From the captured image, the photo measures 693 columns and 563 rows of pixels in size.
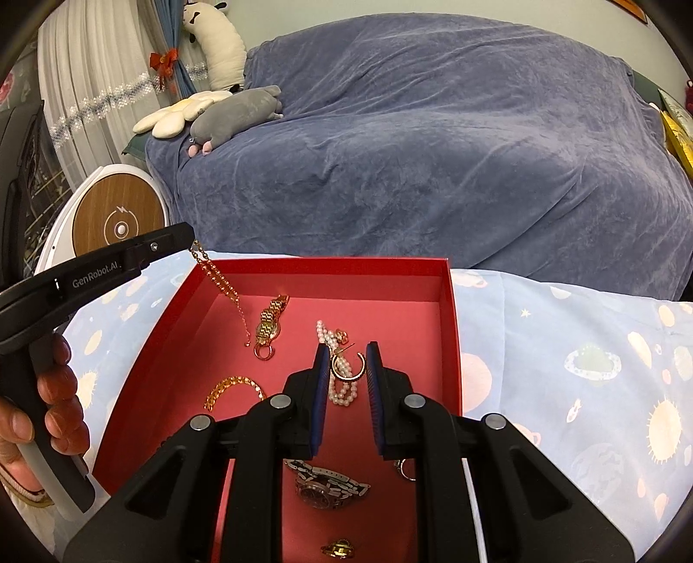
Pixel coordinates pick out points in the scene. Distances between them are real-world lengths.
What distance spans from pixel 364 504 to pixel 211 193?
984 millimetres

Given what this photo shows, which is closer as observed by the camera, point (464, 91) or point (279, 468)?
point (279, 468)

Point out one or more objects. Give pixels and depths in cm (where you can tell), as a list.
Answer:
- steel watch (328, 482): 12.5 cm
- blue-grey throw (433, 151): 56.4 cm
- pearl bracelet (343, 394)
- gold bangle chain (234, 387)
- gold hoop earring (348, 372)
- cloth (584, 368)

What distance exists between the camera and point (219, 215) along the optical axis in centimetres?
88.1

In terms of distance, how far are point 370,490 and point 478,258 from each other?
0.620 metres

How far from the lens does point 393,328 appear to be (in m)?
0.213

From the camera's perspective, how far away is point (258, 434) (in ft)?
0.203

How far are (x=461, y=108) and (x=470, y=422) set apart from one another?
94.8 cm

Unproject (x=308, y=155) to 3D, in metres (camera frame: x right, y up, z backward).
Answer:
(-0.106, 0.349, -0.678)

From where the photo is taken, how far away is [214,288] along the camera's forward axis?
0.267 meters

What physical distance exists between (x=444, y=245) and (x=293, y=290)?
512 mm

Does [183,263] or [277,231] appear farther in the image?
[277,231]

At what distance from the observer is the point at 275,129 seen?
81.6cm

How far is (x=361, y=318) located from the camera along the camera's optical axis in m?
0.225

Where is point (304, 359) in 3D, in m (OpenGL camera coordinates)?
(-0.034, -0.062, -0.205)

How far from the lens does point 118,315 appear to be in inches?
11.13

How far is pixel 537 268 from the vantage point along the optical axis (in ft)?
1.852

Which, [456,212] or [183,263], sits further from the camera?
[456,212]
